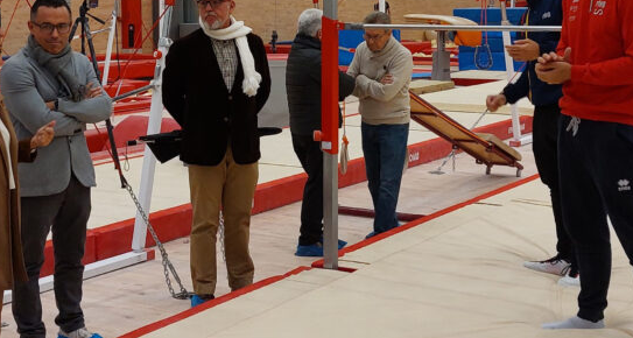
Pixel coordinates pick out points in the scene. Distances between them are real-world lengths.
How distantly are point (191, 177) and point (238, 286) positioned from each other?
0.57 metres

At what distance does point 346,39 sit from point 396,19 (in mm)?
2248

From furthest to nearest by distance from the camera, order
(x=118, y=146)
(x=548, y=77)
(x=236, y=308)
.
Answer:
(x=118, y=146)
(x=236, y=308)
(x=548, y=77)

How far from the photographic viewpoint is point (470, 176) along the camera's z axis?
8.58 meters

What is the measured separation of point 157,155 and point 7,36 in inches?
522

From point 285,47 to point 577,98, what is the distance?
16.4 meters

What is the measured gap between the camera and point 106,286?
5186 millimetres

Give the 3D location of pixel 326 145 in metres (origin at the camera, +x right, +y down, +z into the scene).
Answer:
(0.05, -0.11, 4.32)

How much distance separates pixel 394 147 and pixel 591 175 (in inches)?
110

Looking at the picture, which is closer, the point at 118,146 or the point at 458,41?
the point at 118,146

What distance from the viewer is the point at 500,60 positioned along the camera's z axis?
670 inches

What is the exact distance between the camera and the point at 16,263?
10.8ft

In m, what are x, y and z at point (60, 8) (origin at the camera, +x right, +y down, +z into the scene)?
(-1.01, -0.63, 3.81)

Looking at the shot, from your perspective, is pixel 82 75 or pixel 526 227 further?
pixel 526 227

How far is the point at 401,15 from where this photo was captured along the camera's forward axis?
20351 millimetres

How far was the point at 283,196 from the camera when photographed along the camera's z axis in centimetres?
729

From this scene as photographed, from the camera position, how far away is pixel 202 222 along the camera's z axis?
14.6 ft

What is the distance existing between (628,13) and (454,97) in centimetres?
931

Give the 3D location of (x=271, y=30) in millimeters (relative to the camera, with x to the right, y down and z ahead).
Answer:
(-976, -2967, 20855)

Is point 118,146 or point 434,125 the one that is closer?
point 434,125

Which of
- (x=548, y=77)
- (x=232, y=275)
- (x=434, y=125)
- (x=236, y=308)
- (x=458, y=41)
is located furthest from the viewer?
(x=458, y=41)

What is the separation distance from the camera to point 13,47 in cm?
1692

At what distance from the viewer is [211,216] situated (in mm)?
4466
